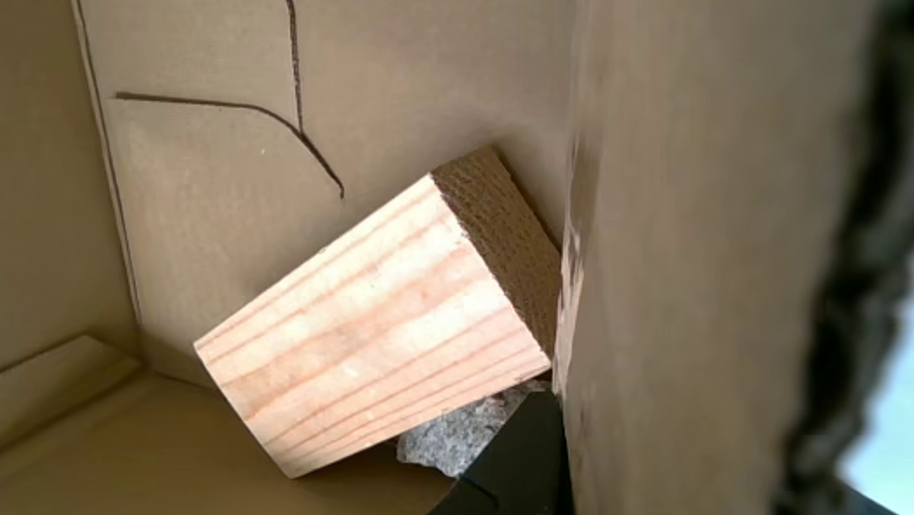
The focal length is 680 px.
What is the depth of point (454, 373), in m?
0.19
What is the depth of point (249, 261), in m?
0.26
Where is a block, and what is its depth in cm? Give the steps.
Location: (424, 312)
Endpoints: (337, 240), (447, 411)
Size in pixels = √((447 − 337)² + (411 − 240)²) = 203 px
Physical size ≈ 5.8 cm
Depth = focal length × physical size ÷ size in pixels = 680 × 5.8 ÷ 203 = 19.4 cm
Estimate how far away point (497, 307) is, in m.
0.17
